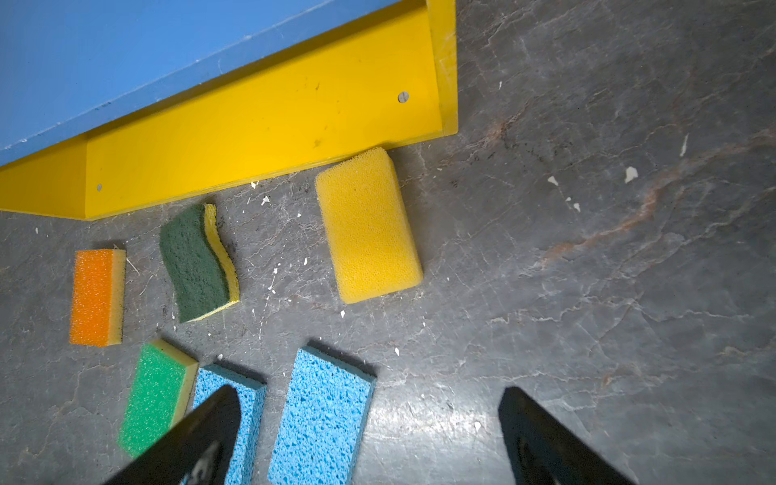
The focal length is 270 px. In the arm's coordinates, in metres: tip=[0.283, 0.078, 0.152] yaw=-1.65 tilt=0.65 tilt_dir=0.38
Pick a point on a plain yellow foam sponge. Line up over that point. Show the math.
Plain yellow foam sponge: pixel (376, 260)
Going straight down, the gripper lands at: (429, 327)
Gap right in the picture ≈ -0.039 m
Gap up in the picture ≈ 0.052 m
Picture right, in the arm's axes = (cos(yaw), sin(yaw)) = (cos(-1.65), sin(-1.65)) = (-0.079, -0.997)
Picture up, in the arm's axes = (-sin(yaw), cos(yaw)) = (0.997, -0.079)
Move = gap right × picture right + gap up × picture up = -0.039 × (-0.079, -0.997) + 0.052 × (0.997, -0.079) = (0.055, 0.035) m
New position = tip + move = (0.283, 0.078) + (0.055, 0.035) = (0.338, 0.113) m
Distance to move = √(0.055² + 0.035²) = 0.065 m
Lined up before the move (within 0.02 m)? 0.065 ≥ 0.02, so no
